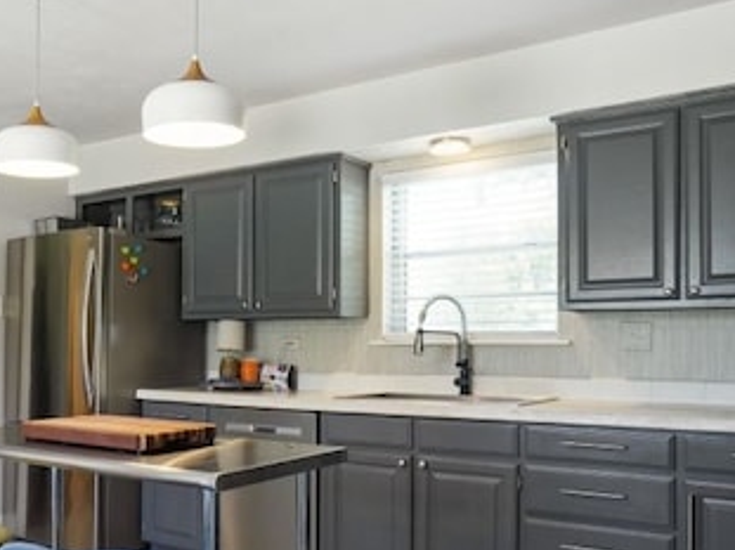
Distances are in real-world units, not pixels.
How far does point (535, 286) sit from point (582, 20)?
3.83 ft

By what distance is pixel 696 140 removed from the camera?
3.36 m

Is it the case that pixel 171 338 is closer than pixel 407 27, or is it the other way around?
pixel 407 27

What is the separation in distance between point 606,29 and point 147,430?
2.52 meters

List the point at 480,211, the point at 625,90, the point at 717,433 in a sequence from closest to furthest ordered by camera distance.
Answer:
the point at 717,433, the point at 625,90, the point at 480,211

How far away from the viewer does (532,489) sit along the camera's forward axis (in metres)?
3.19

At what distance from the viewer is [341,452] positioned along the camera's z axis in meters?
2.23

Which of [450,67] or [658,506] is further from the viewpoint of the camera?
[450,67]

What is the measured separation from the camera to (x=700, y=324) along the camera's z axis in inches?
140

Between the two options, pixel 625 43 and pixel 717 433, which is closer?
pixel 717 433

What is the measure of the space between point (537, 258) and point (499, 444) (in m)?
1.06

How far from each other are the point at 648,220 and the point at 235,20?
5.87 feet

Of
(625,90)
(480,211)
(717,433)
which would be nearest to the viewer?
(717,433)

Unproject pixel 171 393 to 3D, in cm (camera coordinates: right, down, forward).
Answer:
(-103, 62, 408)

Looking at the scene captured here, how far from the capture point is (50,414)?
417cm

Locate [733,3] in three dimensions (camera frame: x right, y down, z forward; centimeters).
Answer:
(130, -98, 335)

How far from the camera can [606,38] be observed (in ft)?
11.6

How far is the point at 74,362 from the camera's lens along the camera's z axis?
4.10 m

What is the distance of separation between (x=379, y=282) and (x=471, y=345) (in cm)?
59

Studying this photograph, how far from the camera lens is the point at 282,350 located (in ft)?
14.8

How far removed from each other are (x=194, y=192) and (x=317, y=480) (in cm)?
181

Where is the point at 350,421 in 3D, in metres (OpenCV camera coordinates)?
(-0.08, 0.65, 3.55)

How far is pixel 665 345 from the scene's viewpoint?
3.61m
